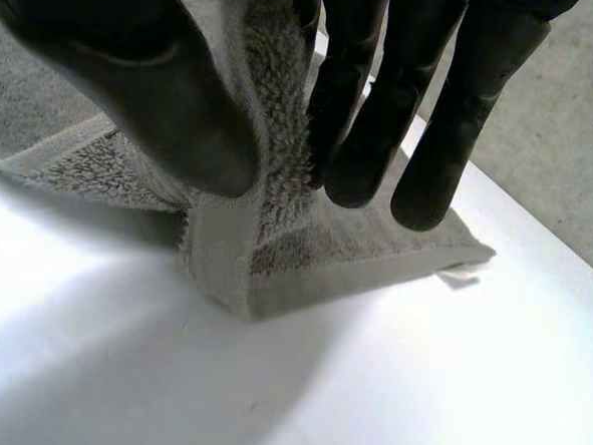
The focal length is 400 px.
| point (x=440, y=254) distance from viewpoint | 36 centimetres |
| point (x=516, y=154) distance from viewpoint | 56 centimetres |
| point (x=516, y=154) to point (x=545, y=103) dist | 8 centimetres |
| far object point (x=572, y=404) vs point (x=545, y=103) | point (x=545, y=103) |
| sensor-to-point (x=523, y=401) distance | 28 centimetres |
